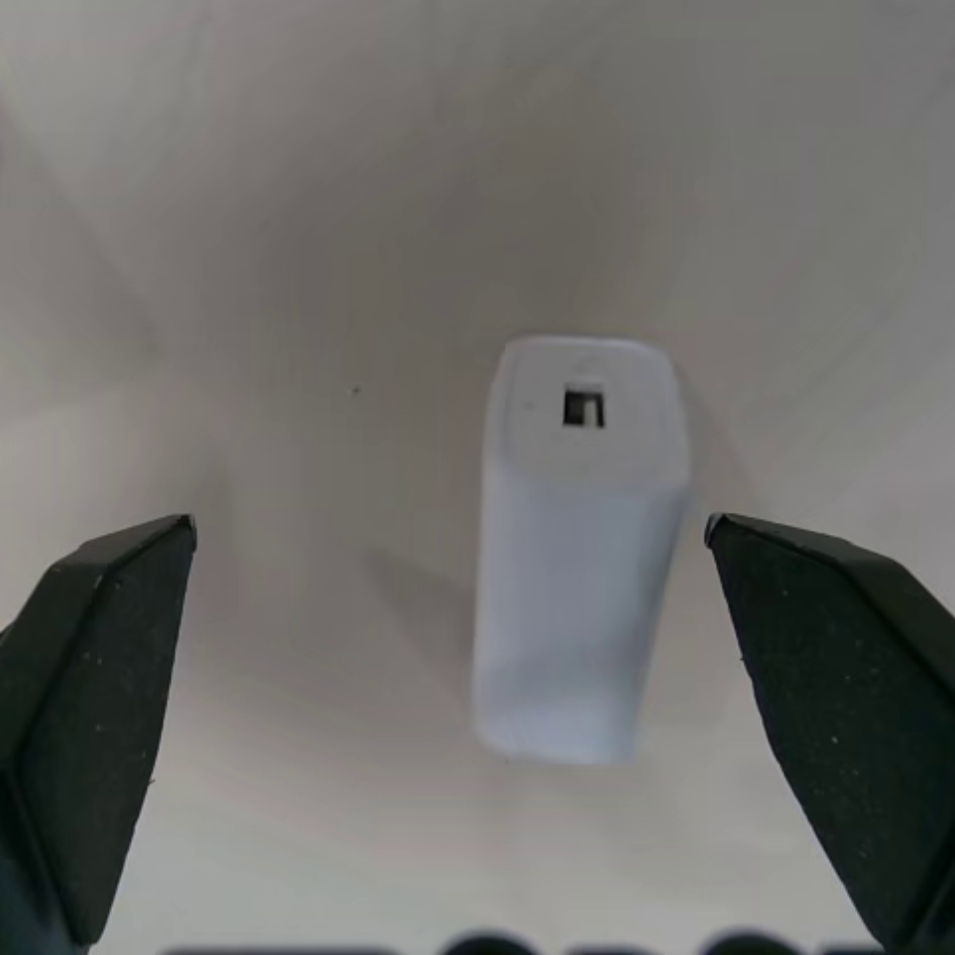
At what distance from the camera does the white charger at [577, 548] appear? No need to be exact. It's roughly 4 in from the lens.
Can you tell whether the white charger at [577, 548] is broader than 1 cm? Yes.
